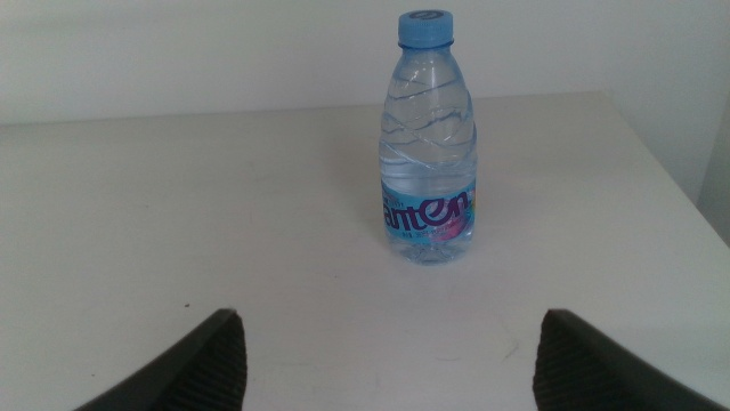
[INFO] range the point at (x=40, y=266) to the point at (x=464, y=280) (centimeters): 32.8
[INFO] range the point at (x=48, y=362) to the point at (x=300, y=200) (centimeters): 22.0
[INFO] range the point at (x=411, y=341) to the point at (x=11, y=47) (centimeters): 61.3
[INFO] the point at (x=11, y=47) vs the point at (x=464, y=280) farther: point at (x=11, y=47)
